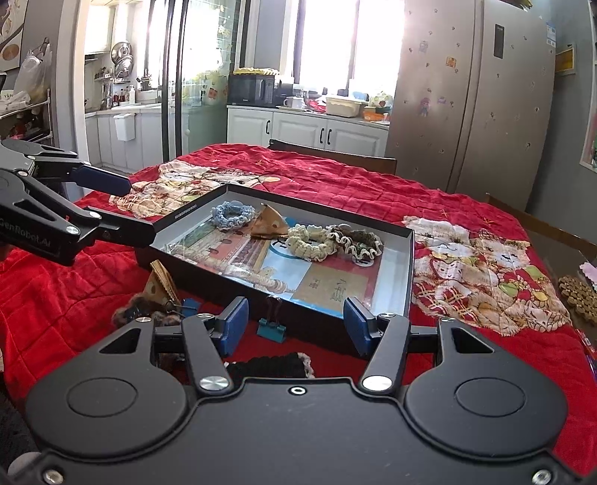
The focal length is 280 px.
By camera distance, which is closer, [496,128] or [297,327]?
[297,327]

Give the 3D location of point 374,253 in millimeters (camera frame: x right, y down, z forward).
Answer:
(102, 24, 359)

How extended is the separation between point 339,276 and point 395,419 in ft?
0.95

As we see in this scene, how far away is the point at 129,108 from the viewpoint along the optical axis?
2438 millimetres

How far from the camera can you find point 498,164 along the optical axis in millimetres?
1179

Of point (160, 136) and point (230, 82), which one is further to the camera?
point (160, 136)

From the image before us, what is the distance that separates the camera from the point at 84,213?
123 mm

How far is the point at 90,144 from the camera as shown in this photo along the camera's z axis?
2.80 meters

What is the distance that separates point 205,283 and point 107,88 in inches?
165.20

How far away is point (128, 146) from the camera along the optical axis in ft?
8.59

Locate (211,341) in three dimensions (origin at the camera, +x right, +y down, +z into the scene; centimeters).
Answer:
(-2.5, 3.1, 7.5)

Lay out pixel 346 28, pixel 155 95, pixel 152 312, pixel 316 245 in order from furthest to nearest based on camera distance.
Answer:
1. pixel 155 95
2. pixel 346 28
3. pixel 316 245
4. pixel 152 312

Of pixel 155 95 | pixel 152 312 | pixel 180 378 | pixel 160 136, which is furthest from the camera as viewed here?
pixel 155 95

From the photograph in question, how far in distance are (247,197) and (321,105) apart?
1857 millimetres

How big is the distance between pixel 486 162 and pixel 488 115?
255mm

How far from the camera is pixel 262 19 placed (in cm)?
201.2

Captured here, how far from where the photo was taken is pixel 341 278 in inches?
12.91

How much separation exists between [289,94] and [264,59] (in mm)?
509

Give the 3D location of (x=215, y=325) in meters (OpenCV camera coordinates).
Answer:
(-0.030, 0.033, 0.095)

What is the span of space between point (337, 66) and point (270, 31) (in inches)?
28.47

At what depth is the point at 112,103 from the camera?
2.87m

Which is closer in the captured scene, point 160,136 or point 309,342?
point 309,342

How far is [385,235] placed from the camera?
0.40 m
